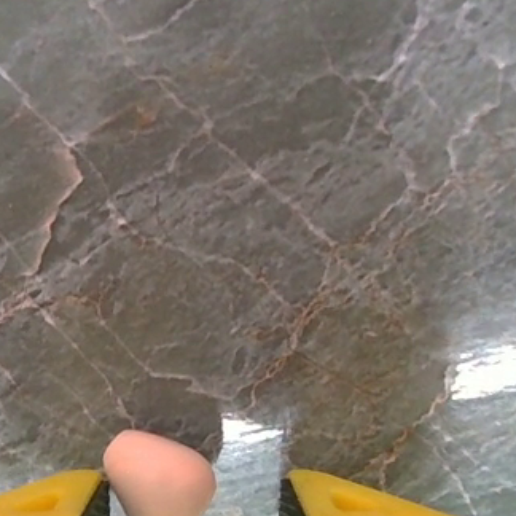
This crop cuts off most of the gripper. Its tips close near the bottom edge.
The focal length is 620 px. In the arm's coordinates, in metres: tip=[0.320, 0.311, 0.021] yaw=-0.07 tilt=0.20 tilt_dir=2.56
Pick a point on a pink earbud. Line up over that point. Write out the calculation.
Pink earbud: pixel (155, 492)
Spot straight below the gripper: (195, 498)
Gap right in the picture ≈ -0.005 m
Gap up in the picture ≈ 0.004 m
Picture right, in the arm's axes = (cos(yaw), sin(yaw)) = (cos(-0.07), sin(-0.07)) = (0.998, -0.070)
Picture up, in the arm's axes = (-sin(yaw), cos(yaw)) = (0.070, 0.998)
Move = gap right × picture right + gap up × picture up = -0.005 × (0.998, -0.070) + 0.004 × (0.070, 0.998) = (-0.005, 0.004) m
New position = tip + move = (0.320, 0.311) + (-0.005, 0.004) = (0.315, 0.315) m
Length of the move = √((-0.005)² + 0.004²) = 0.006 m
Already lined up (within 0.02 m)? 0.006 < 0.02, so yes
